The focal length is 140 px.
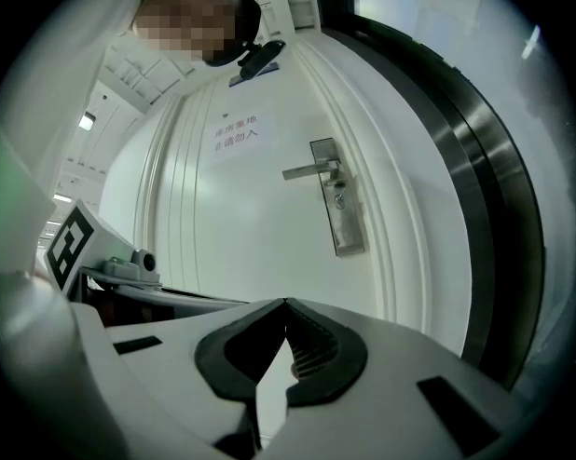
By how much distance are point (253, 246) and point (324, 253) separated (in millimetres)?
187

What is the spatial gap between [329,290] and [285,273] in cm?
11.4

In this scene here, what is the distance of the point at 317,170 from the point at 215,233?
1.114 ft

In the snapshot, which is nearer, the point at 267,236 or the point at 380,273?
the point at 380,273

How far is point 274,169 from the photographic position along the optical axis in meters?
0.389

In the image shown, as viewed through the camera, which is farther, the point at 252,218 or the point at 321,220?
the point at 252,218

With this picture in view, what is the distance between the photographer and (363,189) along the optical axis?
0.975 ft

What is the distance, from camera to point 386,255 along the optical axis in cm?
26.6

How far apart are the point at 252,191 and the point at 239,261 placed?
0.669 ft

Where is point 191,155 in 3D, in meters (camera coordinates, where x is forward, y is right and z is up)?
(0.494, -0.415, 0.321)

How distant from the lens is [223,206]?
1.352ft

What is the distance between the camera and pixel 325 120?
0.373 m

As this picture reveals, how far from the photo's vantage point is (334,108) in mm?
341

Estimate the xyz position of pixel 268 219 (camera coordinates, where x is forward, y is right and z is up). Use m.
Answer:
(0.371, -0.051, 0.029)

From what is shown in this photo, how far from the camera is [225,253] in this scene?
38.8 centimetres

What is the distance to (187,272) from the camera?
16.32 inches

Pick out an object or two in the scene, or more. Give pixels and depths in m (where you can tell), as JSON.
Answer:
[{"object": "lock plate", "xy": [343, 216], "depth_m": 0.322}, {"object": "lever handle", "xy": [309, 169], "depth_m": 0.296}, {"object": "steel jamb", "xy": [494, 224]}]

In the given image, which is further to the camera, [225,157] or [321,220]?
[225,157]
